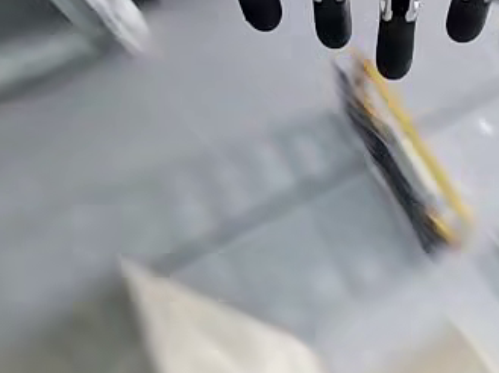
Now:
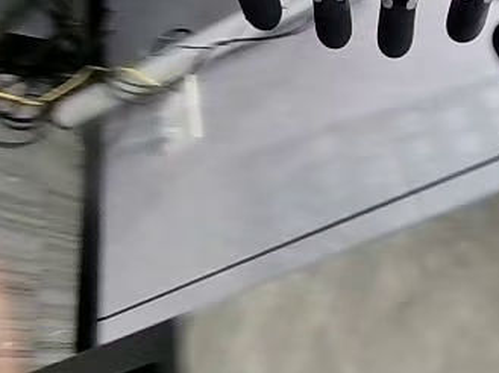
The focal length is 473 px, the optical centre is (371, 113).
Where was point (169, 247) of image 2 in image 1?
out of view
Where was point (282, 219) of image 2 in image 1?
[18, 307]
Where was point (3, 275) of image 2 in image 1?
out of view
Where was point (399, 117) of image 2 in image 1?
[168, 175]
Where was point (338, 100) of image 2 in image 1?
[98, 161]
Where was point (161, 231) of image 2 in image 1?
out of view
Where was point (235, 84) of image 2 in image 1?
out of view
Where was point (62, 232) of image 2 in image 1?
out of view
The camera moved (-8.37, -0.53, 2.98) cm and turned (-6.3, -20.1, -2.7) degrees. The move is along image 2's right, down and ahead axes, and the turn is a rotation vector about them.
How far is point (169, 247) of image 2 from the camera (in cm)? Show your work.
Match in image 1: out of view, so can't triangulate
Depth by eye ≈ 77.1 cm
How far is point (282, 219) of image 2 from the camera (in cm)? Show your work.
Match in image 1: (18, 307)
Lens distortion: too large to triangulate
Depth by eye ≈ 73.2 cm
